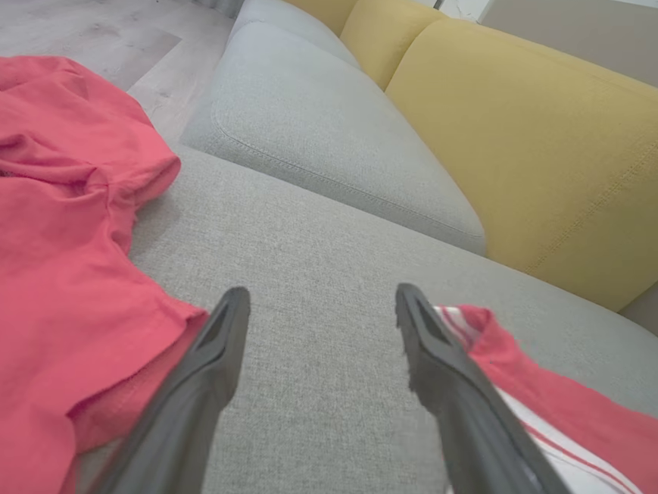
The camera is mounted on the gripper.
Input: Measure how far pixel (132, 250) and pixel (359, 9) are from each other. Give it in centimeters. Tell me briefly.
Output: The 3D distance between pixel (132, 250) and pixel (359, 9) comes to 252.0 cm.
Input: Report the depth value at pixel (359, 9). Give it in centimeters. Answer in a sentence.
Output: The estimated depth of pixel (359, 9) from the camera is 226.9 cm.
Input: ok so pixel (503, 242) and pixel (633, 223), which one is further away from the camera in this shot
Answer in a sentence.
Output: Between pixel (503, 242) and pixel (633, 223), the greater distance from the camera belongs to pixel (503, 242).
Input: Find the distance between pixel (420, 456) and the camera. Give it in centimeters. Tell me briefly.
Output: Pixel (420, 456) has a depth from the camera of 19.2 cm.
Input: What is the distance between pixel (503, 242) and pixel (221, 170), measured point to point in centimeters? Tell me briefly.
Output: Between pixel (503, 242) and pixel (221, 170), the distance is 58.7 cm.
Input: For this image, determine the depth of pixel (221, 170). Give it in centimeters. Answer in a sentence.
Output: The distance from the camera to pixel (221, 170) comes out to 35.5 cm.
